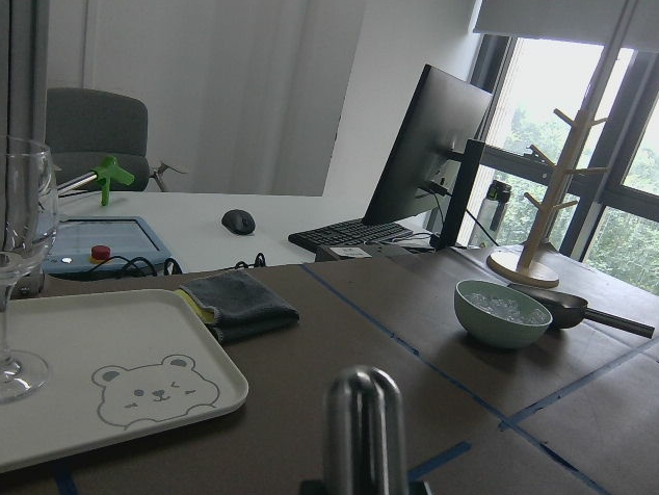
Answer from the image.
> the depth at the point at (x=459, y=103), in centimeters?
105.3
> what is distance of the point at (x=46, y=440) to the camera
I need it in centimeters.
35.2
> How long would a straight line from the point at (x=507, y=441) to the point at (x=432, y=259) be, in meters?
0.527
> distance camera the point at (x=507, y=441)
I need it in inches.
18.8
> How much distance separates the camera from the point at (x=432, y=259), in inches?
38.4
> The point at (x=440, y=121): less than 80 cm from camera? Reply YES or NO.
NO
